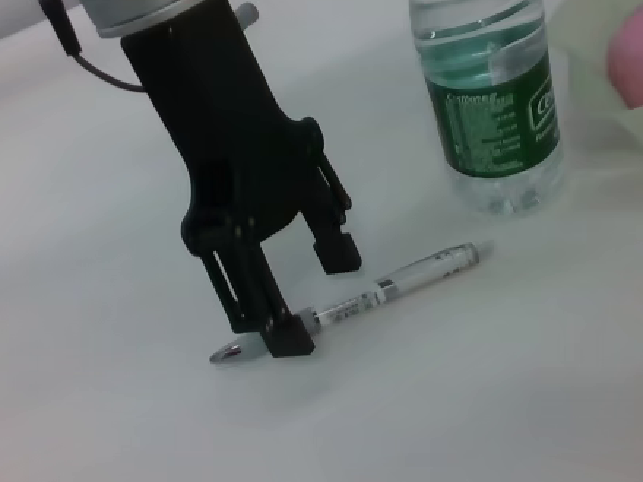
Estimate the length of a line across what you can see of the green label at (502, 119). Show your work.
Real size ~ 5.6 cm
Edges: (441, 135), (555, 107)
Apparent size = sqrt((555 - 441)**2 + (135 - 107)**2) = 117 px
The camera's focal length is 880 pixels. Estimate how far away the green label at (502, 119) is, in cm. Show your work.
Depth = focal length * real size / apparent size = 880 * 5.6 / 117 = 42.1 cm
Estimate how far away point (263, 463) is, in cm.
38.1
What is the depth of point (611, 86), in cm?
45.7
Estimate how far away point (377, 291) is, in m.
0.43
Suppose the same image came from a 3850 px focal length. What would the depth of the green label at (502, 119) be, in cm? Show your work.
Depth = focal length * real size / apparent size = 3850 * 5.6 / 117 = 184.3 cm
